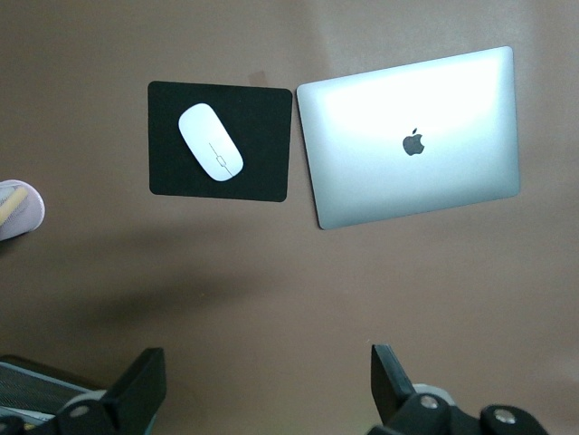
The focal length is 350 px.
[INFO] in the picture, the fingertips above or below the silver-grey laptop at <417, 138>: below
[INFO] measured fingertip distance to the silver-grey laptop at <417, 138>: 427 millimeters
